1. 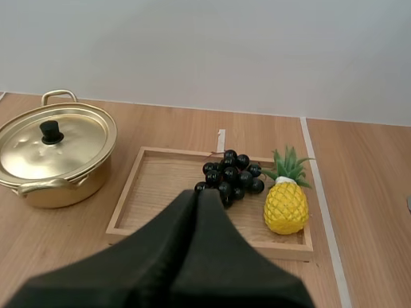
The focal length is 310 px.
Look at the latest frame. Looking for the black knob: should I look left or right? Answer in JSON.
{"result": "left"}

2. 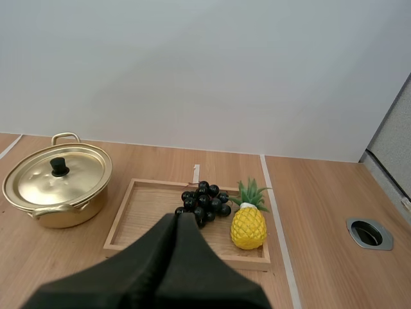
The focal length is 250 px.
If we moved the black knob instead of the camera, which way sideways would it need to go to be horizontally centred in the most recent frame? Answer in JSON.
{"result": "right"}

